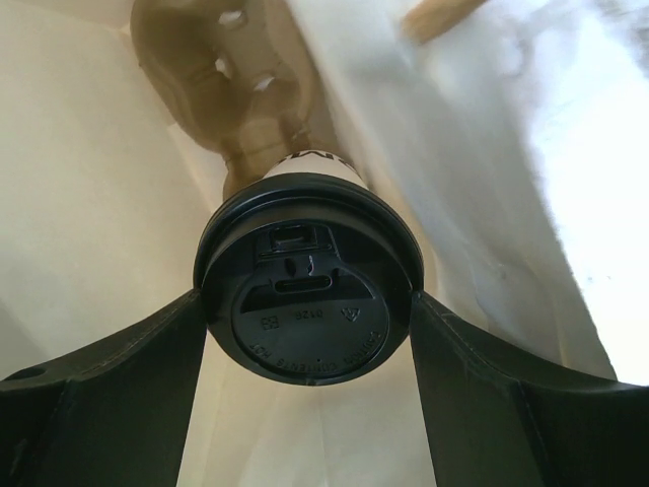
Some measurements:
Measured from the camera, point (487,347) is 90 mm away.
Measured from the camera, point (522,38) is 209 mm away.
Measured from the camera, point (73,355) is 86 mm away.
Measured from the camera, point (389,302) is 139 mm away.
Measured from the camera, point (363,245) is 129 mm away.
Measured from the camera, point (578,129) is 213 mm away.
